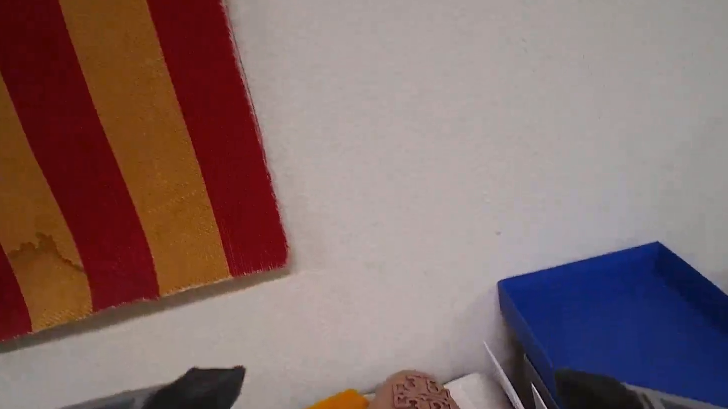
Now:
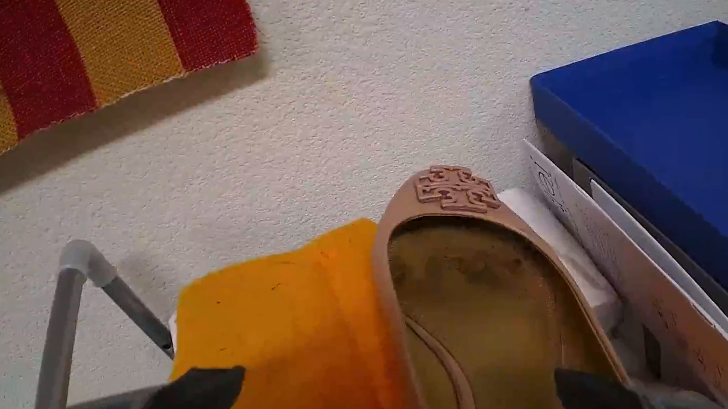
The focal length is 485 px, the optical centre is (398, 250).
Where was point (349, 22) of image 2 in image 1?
[358, 240]
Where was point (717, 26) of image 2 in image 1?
[657, 245]
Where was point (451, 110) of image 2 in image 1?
[432, 301]
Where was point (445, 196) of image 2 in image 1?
[413, 406]
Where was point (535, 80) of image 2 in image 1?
[501, 283]
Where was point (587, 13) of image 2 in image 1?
[548, 234]
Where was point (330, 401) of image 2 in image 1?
out of view
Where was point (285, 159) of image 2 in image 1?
[295, 331]
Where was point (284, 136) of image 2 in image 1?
[297, 315]
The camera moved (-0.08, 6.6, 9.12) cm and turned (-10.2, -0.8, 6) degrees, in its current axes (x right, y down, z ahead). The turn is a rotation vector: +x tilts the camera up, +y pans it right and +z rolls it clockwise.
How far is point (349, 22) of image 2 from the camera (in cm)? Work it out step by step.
In image 1: (358, 240)
Lens distortion: small
Without the rotation = (358, 240) rotated by (10.2, 0.8, -6) degrees = (359, 157)
Shift in y = 157 - 22 = 135 px
Pixels from centre = 157 - 250 = -93 px
Depth = (focal length × move down - pixels from centre × move ahead) / shift = (485 × 6.6 - (-93) × 9.12) / 135 = (3201 - (-848.16)) / 135 = 4049.16 / 135 = 30.0 cm
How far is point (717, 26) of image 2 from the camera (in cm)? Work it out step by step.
In image 1: (657, 245)
Lens distortion: too large to triangulate
Depth ≈ 35.4 cm
